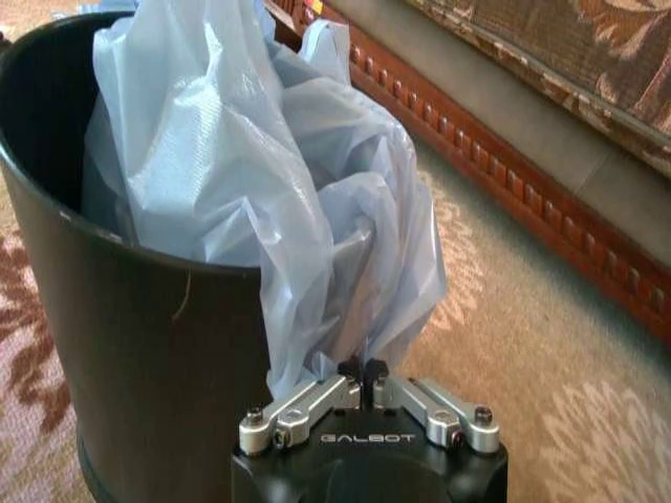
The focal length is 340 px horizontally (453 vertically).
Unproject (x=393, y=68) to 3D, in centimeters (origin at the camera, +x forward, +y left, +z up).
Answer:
(74.3, -12.0, 30.9)

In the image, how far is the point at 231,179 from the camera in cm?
15.4

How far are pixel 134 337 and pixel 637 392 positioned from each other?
80.9 cm

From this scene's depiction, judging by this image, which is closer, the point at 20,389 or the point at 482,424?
the point at 482,424

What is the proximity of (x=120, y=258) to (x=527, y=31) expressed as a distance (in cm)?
59.6

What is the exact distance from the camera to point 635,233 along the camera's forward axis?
1.909ft

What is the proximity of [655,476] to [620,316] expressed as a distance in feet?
0.991

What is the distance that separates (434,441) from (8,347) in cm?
41.7

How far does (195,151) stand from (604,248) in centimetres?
70.3

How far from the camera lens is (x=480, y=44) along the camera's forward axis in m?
0.577

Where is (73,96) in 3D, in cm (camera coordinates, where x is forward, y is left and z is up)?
(21.5, 16.9, 7.6)

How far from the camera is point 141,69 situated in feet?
0.556

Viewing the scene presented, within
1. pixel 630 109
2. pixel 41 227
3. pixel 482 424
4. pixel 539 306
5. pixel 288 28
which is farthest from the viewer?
pixel 288 28

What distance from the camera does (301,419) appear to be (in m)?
0.121

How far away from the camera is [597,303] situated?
745mm

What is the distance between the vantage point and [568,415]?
534 millimetres

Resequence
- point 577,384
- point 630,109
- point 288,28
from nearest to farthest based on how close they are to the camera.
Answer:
point 630,109
point 577,384
point 288,28

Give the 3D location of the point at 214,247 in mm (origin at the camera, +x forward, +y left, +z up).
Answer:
(152, 55, 3)

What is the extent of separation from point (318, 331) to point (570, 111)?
1.858ft

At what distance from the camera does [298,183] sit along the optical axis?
0.516 ft

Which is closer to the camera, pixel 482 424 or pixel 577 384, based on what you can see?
pixel 482 424

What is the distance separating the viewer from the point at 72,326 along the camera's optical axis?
0.171 m

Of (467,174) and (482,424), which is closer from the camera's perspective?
(482,424)
